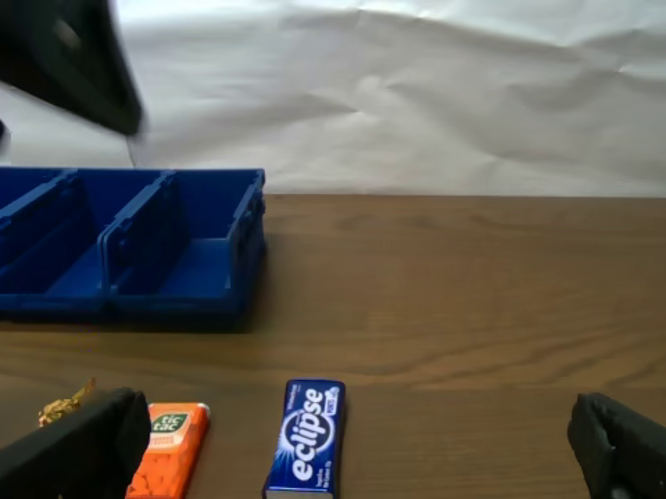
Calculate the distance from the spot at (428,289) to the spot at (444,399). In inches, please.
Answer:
5.3 inches
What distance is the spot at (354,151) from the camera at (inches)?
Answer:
22.4 inches
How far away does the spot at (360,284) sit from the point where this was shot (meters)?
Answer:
0.428 meters
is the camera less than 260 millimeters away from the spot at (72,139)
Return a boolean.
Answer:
false
